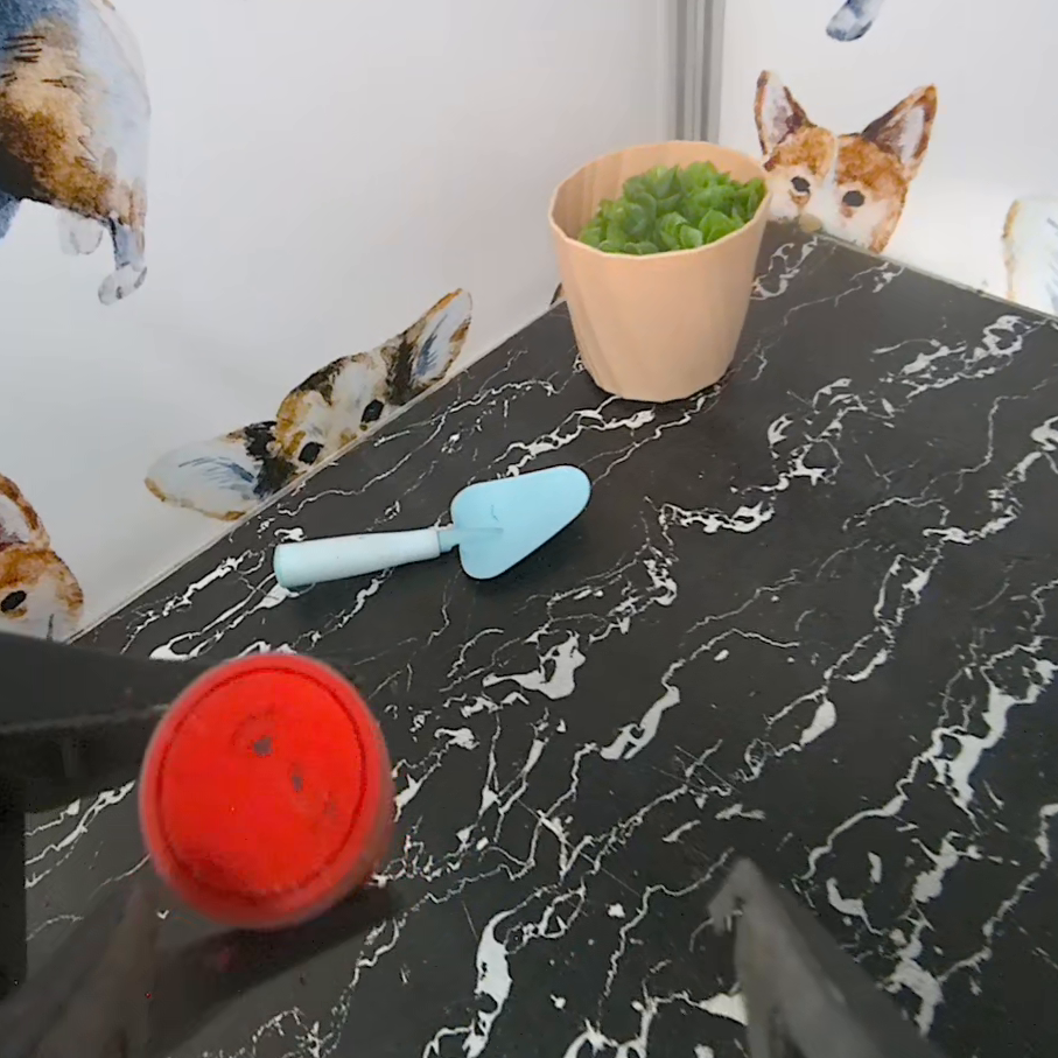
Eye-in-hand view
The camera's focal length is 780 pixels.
the red lid is the destination; in depth from the camera, the blue trowel goes closer
Carrying the blue trowel to the red lid means a horizontal move to the left in the frame.
Considering only the image's vertical axis, the way the red lid lies from the blue trowel is down.
